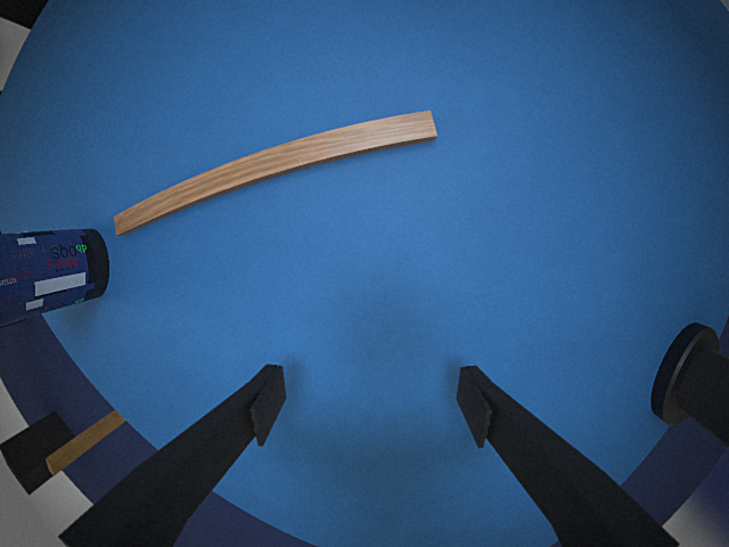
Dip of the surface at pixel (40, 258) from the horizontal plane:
90°
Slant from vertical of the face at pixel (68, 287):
0°
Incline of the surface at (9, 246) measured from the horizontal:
90°
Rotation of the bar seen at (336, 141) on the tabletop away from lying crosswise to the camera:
12°
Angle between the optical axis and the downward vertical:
9°
